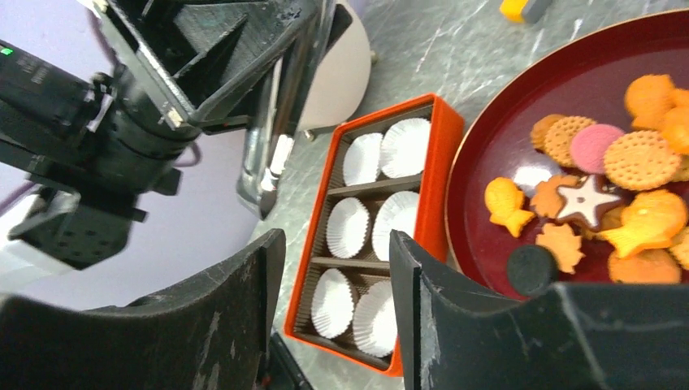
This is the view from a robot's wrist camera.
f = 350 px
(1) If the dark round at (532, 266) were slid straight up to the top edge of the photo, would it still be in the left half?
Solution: No
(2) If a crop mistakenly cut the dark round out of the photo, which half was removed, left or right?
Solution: Right
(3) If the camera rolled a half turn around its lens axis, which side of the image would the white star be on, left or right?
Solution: Left
